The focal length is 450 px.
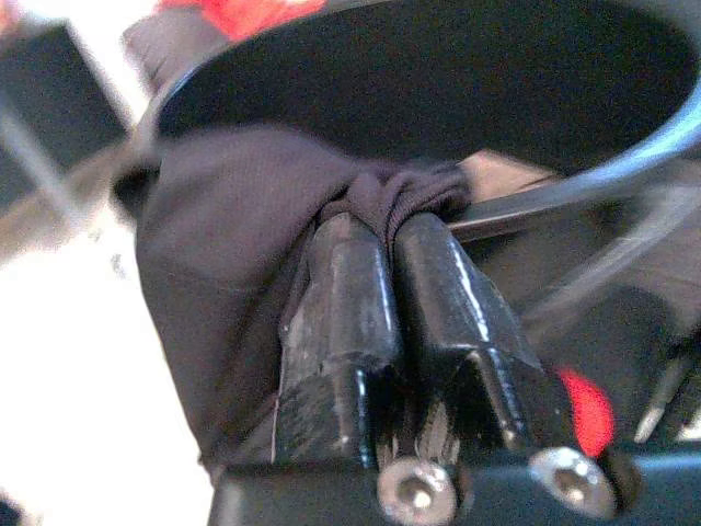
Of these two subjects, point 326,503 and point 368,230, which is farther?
point 368,230

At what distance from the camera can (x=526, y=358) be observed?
2.38 inches

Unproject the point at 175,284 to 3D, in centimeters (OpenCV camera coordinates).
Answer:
(-5.3, 0.8, 13.3)

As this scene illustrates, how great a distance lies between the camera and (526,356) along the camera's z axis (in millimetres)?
61

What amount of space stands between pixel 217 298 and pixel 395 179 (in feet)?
0.198

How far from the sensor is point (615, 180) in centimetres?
12.0

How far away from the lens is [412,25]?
0.346 metres

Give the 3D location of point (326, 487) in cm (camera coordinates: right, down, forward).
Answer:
(-0.3, 2.6, 5.0)

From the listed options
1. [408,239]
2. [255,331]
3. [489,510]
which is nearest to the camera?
[489,510]

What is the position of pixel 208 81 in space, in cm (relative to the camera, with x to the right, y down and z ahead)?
(-9.7, -11.9, 29.8)

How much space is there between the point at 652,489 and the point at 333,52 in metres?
0.361

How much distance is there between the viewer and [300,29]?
33.4cm

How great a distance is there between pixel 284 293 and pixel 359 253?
47mm

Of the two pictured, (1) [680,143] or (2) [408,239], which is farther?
(1) [680,143]

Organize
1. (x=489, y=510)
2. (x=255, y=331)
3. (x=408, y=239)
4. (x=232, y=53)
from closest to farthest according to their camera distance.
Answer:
(x=489, y=510), (x=408, y=239), (x=255, y=331), (x=232, y=53)

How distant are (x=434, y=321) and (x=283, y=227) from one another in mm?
54

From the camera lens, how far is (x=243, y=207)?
0.116 meters

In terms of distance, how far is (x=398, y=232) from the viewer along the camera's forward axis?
0.080 m

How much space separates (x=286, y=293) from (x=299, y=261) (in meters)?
0.011

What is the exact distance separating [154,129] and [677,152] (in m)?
0.223

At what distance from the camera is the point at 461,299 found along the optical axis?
0.203 feet

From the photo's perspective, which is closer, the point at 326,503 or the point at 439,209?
the point at 326,503

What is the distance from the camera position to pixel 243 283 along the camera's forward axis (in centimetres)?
11.3
